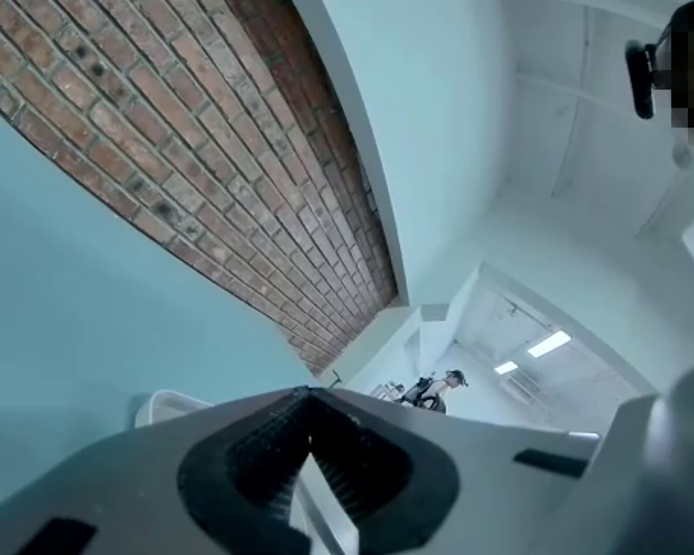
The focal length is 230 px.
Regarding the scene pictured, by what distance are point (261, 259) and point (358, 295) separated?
778mm

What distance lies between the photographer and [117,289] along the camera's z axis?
0.250 m

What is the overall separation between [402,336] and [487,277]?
0.985 metres

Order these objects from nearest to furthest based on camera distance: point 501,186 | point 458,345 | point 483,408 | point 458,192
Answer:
point 458,192 < point 501,186 < point 483,408 < point 458,345

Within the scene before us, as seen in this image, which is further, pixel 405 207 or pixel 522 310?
pixel 522 310

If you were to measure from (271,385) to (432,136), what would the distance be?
3.576 feet

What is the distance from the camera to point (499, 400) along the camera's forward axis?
18.237 ft

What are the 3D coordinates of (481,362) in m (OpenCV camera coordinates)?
(3.959, 2.456, 6.189)

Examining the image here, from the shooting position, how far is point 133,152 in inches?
13.75

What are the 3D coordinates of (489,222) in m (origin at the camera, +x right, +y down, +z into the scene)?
(1.360, -0.505, 2.030)

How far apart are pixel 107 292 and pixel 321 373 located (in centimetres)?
166.4

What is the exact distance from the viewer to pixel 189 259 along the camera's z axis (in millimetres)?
590

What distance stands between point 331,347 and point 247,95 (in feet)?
4.855

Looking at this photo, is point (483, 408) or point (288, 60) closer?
point (288, 60)

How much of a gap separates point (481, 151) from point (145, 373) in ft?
6.140

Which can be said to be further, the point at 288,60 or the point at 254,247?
the point at 254,247

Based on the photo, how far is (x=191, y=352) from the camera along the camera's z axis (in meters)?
0.319

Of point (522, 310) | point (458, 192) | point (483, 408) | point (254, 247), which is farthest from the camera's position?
point (483, 408)

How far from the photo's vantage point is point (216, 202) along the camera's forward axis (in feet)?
1.868

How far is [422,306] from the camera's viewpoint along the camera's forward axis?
5.928 feet

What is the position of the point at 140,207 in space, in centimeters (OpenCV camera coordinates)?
(-51.2, -17.8, 42.3)

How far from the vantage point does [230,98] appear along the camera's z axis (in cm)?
44.3

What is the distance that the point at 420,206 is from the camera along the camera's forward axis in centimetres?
109.8
